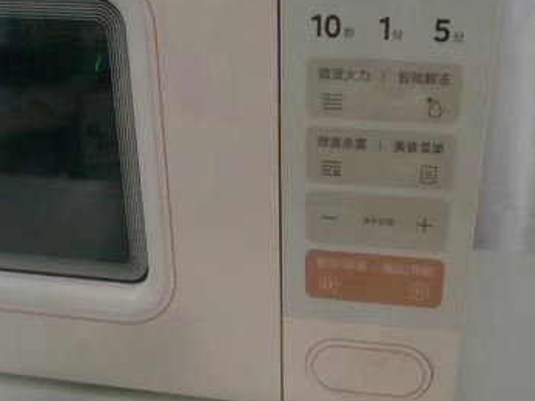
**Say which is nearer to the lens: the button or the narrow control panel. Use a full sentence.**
Depth-wise, of the button and the narrow control panel, the nearer is the narrow control panel.

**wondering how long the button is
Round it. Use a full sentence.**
The object referred to as the button is roughly 6 centimeters long.

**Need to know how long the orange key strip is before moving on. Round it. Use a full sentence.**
The estimated length of the orange key strip is 6 centimeters.

